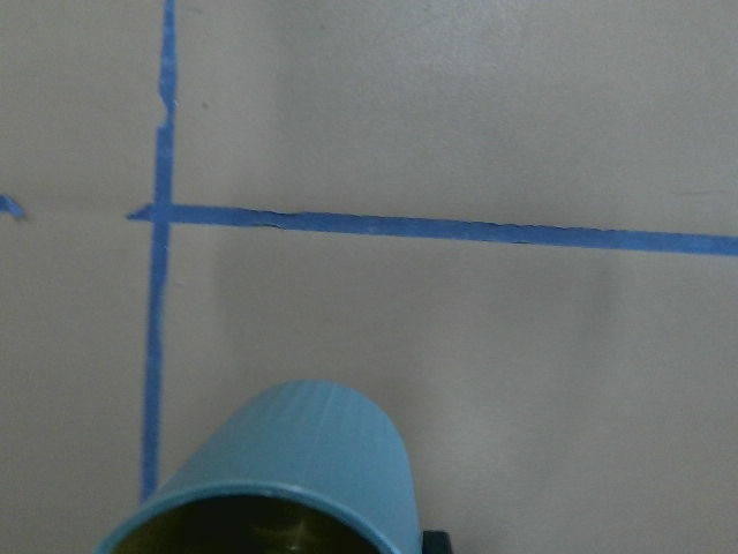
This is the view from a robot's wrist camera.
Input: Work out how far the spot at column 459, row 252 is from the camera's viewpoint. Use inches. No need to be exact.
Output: 11 inches
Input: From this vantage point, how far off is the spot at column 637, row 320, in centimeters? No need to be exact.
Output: 27 centimeters
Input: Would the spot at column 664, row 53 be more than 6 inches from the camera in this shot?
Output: yes
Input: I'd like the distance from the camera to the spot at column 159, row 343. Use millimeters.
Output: 285 millimeters
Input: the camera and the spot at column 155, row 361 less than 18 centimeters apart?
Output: no
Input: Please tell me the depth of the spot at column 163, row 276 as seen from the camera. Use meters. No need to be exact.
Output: 0.28 meters
